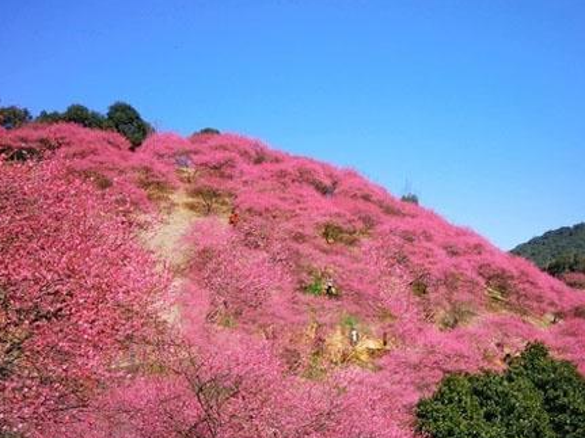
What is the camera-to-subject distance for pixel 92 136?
21.6m

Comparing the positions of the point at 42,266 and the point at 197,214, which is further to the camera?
the point at 197,214

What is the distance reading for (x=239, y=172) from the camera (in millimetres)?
21968

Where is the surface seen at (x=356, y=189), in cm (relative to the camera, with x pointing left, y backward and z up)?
(-246, -2245, 115)

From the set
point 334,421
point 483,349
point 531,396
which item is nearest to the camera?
point 334,421

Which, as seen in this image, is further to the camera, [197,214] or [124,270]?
[197,214]

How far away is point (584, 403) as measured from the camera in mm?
11118

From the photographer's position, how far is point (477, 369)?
11.7 metres

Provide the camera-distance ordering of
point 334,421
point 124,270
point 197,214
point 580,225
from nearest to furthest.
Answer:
point 124,270
point 334,421
point 197,214
point 580,225

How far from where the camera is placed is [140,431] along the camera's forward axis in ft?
29.2

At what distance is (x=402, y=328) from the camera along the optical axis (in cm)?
1406

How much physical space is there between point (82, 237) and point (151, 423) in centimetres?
314

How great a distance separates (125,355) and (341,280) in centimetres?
715

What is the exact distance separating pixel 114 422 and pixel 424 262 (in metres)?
11.6

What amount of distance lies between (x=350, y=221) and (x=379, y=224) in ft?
4.71

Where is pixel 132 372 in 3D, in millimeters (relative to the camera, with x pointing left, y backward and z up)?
(2776, -10230, -2657)

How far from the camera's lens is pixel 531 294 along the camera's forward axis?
69.1 feet

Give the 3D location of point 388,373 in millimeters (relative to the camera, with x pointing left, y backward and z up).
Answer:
(-1890, -11504, -3029)

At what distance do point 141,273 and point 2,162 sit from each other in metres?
2.89

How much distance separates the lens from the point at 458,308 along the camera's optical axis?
57.4 ft

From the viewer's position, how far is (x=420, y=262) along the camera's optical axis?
18.0 metres

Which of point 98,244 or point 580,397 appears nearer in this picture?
point 98,244

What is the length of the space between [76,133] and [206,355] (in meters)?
14.6
